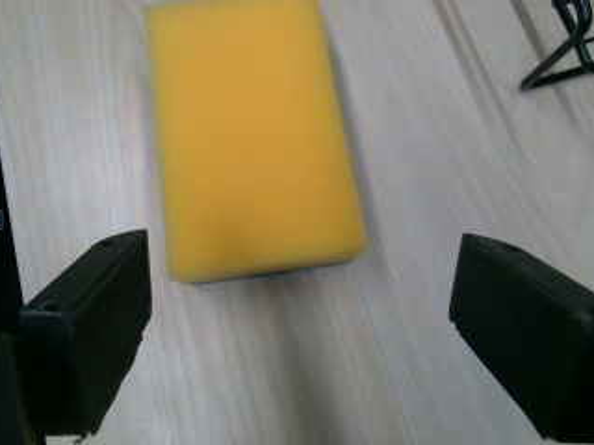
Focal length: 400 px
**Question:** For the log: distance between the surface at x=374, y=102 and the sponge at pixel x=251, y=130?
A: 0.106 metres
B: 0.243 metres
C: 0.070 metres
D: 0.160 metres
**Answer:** C

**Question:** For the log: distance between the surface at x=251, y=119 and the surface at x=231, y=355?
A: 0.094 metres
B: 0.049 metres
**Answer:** A

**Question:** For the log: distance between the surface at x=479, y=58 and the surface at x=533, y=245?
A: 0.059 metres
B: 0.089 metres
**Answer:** B

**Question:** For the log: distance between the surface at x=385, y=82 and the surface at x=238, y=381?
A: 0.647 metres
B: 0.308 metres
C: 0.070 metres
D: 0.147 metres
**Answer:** D

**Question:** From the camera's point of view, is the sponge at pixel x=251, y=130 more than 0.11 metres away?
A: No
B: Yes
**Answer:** B

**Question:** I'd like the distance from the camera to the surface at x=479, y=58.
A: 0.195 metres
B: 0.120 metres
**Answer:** A

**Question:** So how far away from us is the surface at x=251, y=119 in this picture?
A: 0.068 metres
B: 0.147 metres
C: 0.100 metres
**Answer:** B

